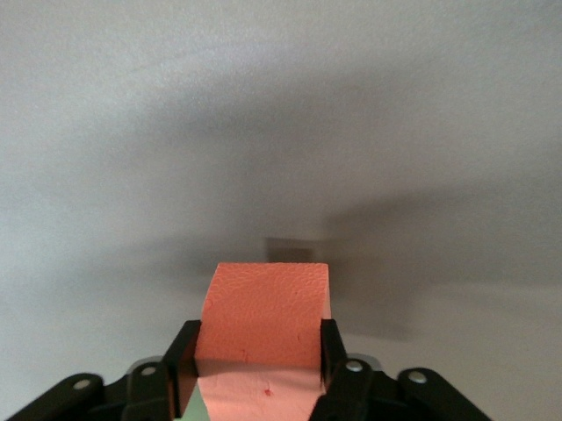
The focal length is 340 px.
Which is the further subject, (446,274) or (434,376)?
(446,274)

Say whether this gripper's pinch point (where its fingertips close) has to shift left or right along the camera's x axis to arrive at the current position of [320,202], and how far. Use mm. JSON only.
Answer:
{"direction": "right", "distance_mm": 32}

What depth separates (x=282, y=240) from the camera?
0.700 feet

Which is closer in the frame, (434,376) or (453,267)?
(434,376)

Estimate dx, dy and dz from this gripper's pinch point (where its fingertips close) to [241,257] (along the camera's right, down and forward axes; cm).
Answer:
(-1.8, -2.9, 6.7)

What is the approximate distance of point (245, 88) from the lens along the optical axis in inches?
6.93

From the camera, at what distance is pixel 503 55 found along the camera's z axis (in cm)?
13.5

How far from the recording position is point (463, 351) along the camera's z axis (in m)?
0.207

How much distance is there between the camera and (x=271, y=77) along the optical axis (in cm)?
16.9

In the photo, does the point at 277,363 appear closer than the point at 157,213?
Yes

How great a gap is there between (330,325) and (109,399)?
0.086 m

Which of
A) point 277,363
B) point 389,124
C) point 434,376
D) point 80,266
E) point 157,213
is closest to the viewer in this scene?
point 434,376

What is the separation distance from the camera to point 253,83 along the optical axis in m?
0.173

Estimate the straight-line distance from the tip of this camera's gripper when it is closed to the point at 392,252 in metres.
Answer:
0.086

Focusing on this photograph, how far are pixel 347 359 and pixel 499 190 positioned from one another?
0.356 ft

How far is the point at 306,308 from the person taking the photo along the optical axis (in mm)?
150

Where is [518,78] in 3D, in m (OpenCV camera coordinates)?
(0.096, -0.054, 0.137)

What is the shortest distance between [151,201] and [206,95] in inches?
3.51

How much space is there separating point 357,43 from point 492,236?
0.115 m

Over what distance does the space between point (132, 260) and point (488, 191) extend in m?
0.247

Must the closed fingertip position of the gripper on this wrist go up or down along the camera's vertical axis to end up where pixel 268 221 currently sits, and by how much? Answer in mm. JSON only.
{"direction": "up", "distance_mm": 54}

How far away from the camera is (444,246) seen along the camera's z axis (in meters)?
0.180

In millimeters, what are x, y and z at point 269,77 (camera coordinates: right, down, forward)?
(-7, -67, 169)

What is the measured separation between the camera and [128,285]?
28.3 cm

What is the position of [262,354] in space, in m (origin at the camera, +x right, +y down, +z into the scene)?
(-0.008, 0.057, 0.135)

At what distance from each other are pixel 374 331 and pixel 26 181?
0.286 metres

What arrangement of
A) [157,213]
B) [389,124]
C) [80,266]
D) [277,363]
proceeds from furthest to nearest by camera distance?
[80,266] → [157,213] → [389,124] → [277,363]
